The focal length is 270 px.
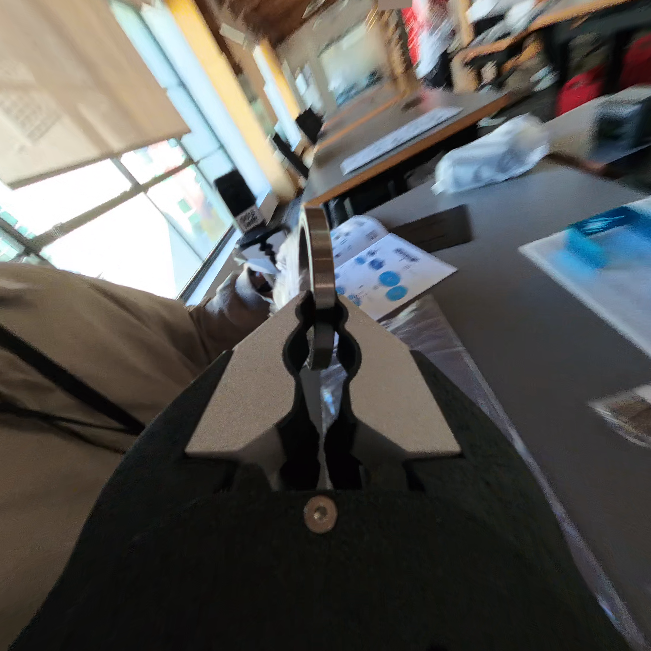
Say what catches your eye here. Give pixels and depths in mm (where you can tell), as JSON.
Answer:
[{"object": "wrap", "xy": [287, 268]}, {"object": "ring", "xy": [321, 260]}, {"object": "printed sheet", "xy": [387, 271], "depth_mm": 476}, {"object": "grey table", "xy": [528, 352], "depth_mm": 265}]

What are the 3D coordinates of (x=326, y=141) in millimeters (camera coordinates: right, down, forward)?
(7, -1488, 2206)

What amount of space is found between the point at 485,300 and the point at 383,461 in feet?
1.081

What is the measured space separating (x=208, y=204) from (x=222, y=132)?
5.252ft

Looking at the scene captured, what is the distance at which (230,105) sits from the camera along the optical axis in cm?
393.8

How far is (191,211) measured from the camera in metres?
3.075

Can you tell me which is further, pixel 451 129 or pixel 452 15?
pixel 452 15

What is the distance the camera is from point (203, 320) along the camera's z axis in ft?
1.650

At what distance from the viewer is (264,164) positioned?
4431mm

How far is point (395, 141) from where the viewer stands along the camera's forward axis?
108.0 cm

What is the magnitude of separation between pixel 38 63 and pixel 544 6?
3276 millimetres

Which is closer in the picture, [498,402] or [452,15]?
[498,402]

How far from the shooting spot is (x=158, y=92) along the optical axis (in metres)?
2.763

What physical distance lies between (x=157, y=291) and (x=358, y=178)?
2.007 metres

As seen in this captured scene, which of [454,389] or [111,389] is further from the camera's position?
[111,389]

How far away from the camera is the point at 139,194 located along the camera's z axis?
243.0 cm

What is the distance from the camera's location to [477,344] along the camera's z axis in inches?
11.68

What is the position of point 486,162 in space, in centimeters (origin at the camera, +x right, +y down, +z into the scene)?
(29.2, -29.5, 49.6)
